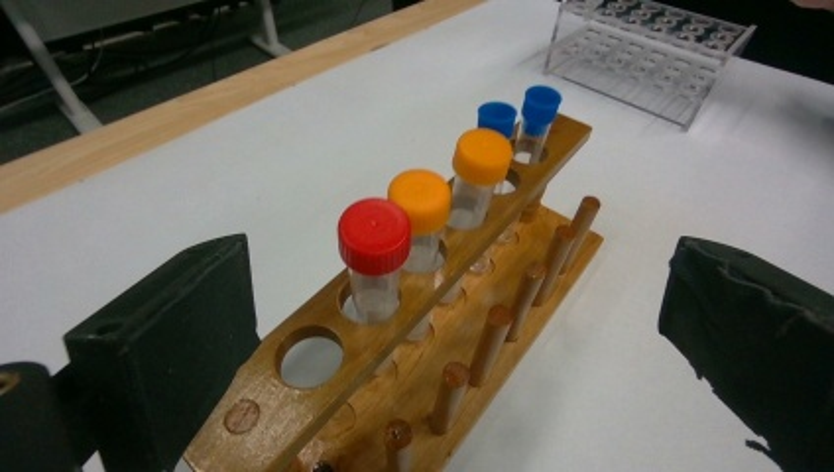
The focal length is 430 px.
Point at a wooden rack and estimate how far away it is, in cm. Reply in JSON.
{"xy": [280, 427], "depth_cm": 12.7}
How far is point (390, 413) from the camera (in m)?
0.20
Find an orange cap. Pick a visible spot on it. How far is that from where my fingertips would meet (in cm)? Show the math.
Where the fingertips would meet: pixel (453, 264), depth ≈ 11.4 cm
Orange cap: pixel (417, 187), depth ≈ 13.9 cm
Forward = object depth − fingertip depth = 13.9 − 11.4 = 2.5 cm
Right of the fingertips ≈ -0.9 cm
Down from the fingertips ≈ -2.3 cm
Distance = √(forward² + right² + down²) = √(2.5² + (-0.9)² + (-2.3)²) = 3.5 cm
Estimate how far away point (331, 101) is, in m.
0.41
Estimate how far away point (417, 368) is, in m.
0.21
